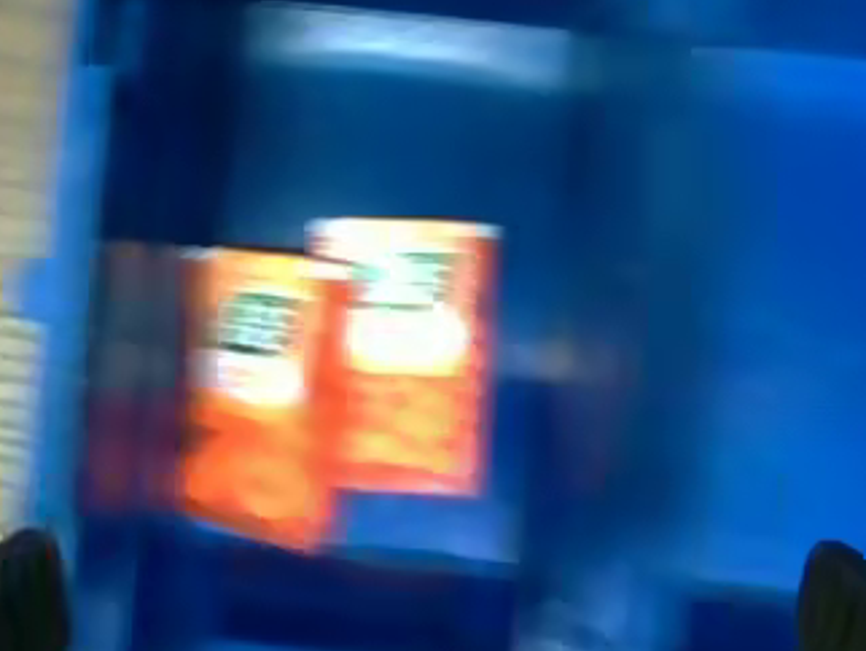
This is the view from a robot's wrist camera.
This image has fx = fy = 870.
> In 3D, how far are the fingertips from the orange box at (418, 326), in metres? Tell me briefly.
From the fingertips, the distance to the orange box at (418, 326) comes to 0.093 metres.
